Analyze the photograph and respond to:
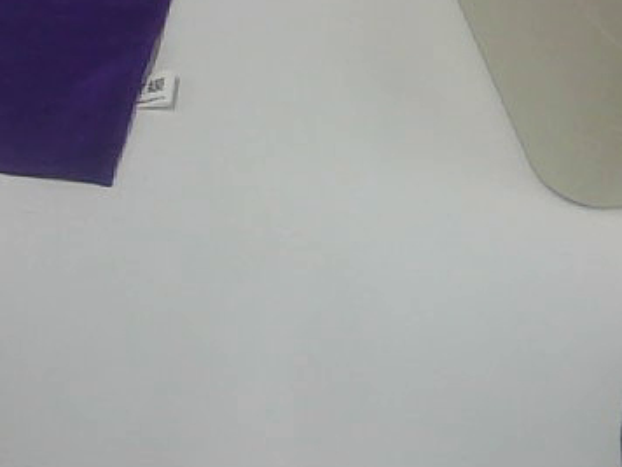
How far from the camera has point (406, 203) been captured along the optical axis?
433 mm

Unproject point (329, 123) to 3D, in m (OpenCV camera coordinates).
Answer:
(0.010, -0.058, 0.457)

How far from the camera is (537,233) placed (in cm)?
43.1

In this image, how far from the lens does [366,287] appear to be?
404 mm

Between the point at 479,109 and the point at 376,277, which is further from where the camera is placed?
the point at 479,109

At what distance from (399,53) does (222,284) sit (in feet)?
0.59

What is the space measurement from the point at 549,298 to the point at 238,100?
0.611ft

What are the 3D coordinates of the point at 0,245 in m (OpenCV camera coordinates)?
(-0.141, 0.005, 0.397)

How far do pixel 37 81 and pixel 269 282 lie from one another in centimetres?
17.1

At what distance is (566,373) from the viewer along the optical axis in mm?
392

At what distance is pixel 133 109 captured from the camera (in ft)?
1.48

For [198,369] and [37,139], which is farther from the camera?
[37,139]

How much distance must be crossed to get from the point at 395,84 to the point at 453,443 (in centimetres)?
20.0

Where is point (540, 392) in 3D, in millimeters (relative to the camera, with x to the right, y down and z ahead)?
(99, 68, 385)

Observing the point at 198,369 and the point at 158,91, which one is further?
the point at 158,91

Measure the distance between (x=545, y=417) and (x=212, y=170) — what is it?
7.53 inches

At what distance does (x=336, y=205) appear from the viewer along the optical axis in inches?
16.85

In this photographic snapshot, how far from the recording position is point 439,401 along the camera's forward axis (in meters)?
0.38

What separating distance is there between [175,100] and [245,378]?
0.529 ft

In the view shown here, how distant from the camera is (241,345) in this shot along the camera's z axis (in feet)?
1.25

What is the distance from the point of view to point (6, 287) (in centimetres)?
38.5
